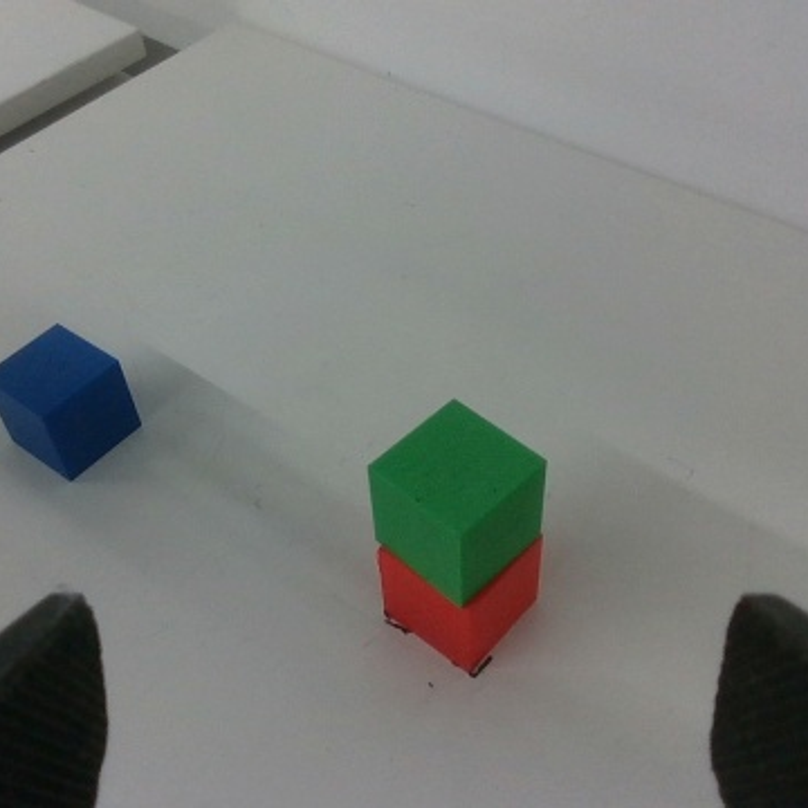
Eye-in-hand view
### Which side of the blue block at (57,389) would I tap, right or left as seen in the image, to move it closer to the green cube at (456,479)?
left

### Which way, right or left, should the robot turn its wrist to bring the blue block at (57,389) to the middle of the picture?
left

